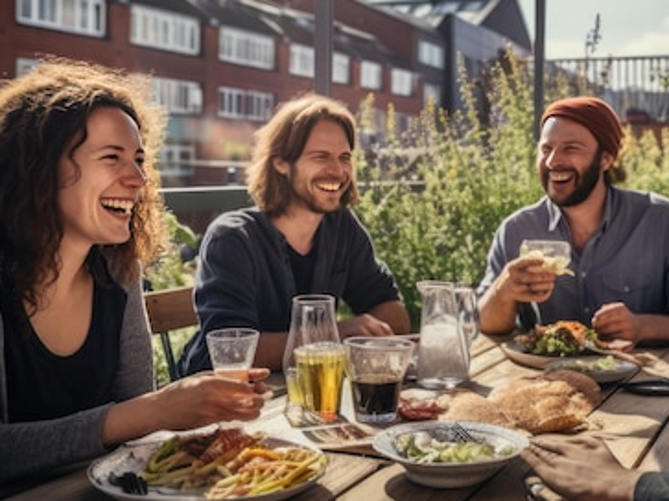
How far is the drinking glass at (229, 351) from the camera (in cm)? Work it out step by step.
Endpoints: (236, 327), (236, 381)
Physical size ≈ 10.1 cm
Size in the image = 381 − 327 = 54 px
Focal length ≈ 880 px
Depth = focal length × physical size ÷ size in the image = 880 × 10.1 ÷ 54 = 164.6 cm
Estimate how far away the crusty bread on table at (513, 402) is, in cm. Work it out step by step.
Endpoints: (401, 408), (601, 399)
Physical size ≈ 40.7 cm
Size in the image = √((601 − 401)² + (408 − 399)²) = 200 px
Depth = focal length × physical size ÷ size in the image = 880 × 40.7 ÷ 200 = 179.1 cm
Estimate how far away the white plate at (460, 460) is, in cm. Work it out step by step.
Endpoints: (372, 445), (528, 445)
Physical size ≈ 25.1 cm
Size in the image = 528 − 372 = 156 px
Depth = focal length × physical size ÷ size in the image = 880 × 25.1 ÷ 156 = 141.6 cm
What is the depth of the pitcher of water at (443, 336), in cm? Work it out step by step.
Endpoints: (442, 282), (440, 389)
Physical size ≈ 25.0 cm
Size in the image = √((442 − 440)² + (389 − 282)²) = 107 px
Depth = focal length × physical size ÷ size in the image = 880 × 25.0 ÷ 107 = 205.6 cm
